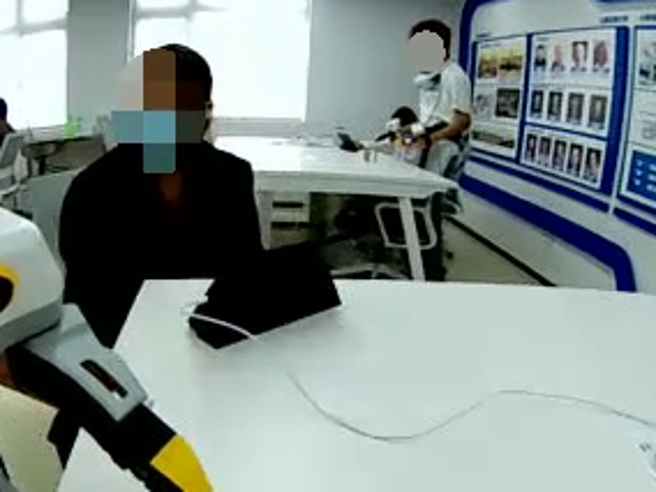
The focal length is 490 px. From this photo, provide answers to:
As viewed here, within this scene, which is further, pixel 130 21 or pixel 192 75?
pixel 130 21

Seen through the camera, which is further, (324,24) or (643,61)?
(324,24)

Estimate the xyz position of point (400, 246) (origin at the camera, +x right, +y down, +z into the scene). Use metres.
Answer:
(0.384, -0.006, 2.569)

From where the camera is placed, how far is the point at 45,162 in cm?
416.4

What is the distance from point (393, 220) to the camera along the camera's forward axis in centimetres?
253.3

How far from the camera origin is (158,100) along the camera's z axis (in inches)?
32.80

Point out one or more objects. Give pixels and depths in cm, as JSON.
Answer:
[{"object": "table", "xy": [449, 488], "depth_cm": 36.7}]

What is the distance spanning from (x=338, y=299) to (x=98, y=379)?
54.3 centimetres

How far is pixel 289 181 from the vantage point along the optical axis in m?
2.187

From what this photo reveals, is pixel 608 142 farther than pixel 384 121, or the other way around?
pixel 384 121

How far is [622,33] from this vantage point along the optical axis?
236.5cm

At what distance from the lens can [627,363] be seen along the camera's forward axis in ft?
2.047

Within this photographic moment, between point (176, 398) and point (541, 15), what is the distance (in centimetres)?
381.3

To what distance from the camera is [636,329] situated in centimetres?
76.3

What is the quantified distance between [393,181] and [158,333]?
1.752m

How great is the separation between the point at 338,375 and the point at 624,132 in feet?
9.075

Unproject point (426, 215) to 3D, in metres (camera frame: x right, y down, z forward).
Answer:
(0.513, -0.167, 2.524)

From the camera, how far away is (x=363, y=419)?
455 millimetres
